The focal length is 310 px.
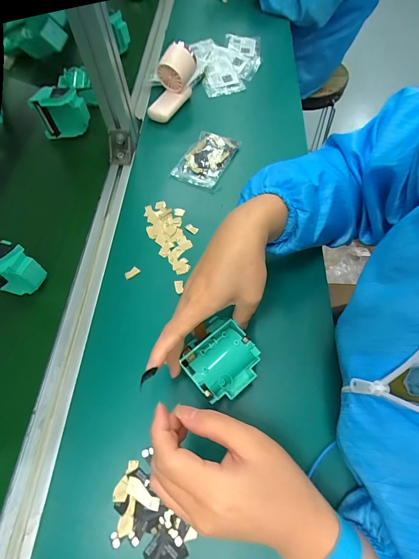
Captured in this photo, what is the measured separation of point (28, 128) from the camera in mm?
594

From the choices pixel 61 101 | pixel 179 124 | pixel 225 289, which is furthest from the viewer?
pixel 179 124

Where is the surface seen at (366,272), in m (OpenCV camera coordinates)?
(0.154, -0.007, 0.302)

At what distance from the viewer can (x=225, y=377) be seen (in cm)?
31.7

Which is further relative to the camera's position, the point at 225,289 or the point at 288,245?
the point at 288,245

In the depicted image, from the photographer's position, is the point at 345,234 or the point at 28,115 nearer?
the point at 345,234

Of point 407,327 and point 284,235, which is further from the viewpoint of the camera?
point 284,235

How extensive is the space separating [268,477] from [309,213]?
231 mm

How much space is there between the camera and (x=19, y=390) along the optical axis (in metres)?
0.38

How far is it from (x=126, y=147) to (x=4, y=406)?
0.41 meters

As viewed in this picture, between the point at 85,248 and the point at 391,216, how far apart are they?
1.286ft

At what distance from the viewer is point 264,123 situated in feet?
2.40

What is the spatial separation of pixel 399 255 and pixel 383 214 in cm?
8.5

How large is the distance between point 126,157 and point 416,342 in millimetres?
480

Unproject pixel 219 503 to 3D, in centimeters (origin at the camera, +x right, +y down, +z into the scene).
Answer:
(0.6, 14.2, 19.6)

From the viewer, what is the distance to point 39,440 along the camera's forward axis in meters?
0.33

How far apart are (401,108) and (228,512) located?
14.76 inches

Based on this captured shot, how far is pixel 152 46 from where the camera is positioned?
2.130 ft

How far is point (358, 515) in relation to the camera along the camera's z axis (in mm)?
258

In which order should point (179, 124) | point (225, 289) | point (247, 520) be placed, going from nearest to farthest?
point (247, 520) → point (225, 289) → point (179, 124)

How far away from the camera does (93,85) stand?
0.45 m

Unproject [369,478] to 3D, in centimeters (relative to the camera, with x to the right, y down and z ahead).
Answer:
(11.9, 14.8, 22.9)

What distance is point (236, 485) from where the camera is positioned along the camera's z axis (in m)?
0.20
